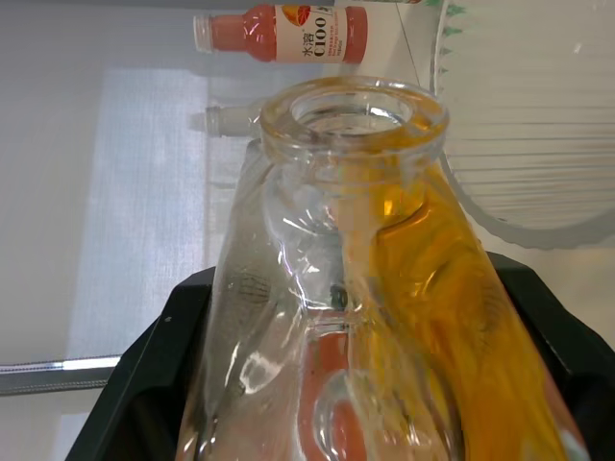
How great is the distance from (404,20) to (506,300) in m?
0.334

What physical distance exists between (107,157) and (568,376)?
0.846 metres

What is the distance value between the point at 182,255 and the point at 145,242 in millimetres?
79

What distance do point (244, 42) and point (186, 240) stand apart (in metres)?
0.437

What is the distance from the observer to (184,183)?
81.7 centimetres

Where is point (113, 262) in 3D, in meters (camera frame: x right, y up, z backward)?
(-0.372, -0.062, -0.731)

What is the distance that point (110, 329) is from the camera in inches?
26.86

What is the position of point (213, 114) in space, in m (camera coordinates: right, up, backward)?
(-0.123, 0.154, -0.505)

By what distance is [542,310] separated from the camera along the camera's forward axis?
0.067 m

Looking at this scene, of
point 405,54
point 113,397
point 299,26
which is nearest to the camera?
point 113,397

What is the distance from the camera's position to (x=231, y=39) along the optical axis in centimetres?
45.1

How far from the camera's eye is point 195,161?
0.841 m

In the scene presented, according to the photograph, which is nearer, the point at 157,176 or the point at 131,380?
the point at 131,380

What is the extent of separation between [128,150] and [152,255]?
239 millimetres

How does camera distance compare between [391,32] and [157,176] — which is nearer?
[391,32]

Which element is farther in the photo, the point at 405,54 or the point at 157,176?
the point at 157,176

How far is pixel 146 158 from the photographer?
2.672 ft

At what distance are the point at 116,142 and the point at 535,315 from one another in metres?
0.852

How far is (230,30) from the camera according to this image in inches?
17.56

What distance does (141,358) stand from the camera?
0.204 feet

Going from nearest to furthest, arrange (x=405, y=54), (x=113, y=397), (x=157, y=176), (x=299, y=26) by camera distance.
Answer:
(x=113, y=397), (x=405, y=54), (x=299, y=26), (x=157, y=176)

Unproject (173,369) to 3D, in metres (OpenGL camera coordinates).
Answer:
(-0.021, -0.022, -0.061)

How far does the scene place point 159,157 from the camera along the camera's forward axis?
82.6 cm
